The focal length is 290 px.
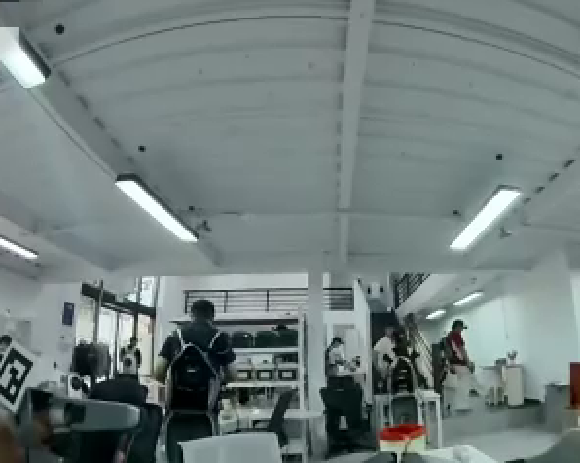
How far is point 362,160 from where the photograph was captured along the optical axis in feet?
8.475

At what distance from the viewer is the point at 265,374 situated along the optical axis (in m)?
3.668

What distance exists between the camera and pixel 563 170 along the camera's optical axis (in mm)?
2021

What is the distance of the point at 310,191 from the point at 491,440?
12.974ft

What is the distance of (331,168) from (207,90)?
120.4 centimetres

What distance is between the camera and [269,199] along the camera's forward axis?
10.852 feet

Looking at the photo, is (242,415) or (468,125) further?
(242,415)

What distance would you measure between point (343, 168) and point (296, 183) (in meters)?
0.733

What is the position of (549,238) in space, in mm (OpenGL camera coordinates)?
(3587, 115, -3147)

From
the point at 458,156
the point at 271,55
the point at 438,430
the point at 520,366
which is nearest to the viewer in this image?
the point at 271,55

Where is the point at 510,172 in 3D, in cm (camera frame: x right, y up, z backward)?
(197.0, 67.8, -228.4)

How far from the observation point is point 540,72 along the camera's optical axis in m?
1.398

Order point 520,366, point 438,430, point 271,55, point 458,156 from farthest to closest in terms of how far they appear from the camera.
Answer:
point 520,366 → point 438,430 → point 458,156 → point 271,55

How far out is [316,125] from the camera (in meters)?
2.289

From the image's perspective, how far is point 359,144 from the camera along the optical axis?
7.903 feet

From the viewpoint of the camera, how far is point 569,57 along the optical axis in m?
1.216

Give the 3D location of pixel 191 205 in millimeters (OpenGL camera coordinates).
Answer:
(-1097, 308, -3521)

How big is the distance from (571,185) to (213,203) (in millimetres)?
3623

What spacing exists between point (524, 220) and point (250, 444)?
11.029 ft

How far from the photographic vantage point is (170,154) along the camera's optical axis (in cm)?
272.2

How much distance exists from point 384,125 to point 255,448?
2.251m

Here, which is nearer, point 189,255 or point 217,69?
point 217,69

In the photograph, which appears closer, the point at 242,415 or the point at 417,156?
the point at 417,156
